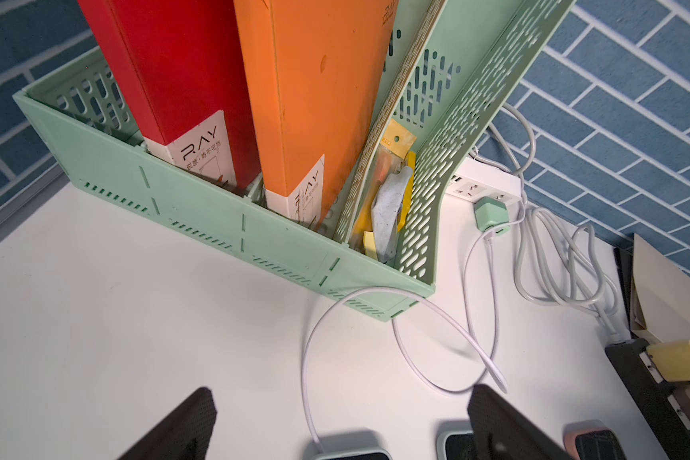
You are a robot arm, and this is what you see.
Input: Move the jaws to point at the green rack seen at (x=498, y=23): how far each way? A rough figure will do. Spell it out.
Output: Six inches to the right and six inches up.
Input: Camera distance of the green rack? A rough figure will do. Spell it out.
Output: Eleven inches.
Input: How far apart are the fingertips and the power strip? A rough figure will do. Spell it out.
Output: Fifteen inches.
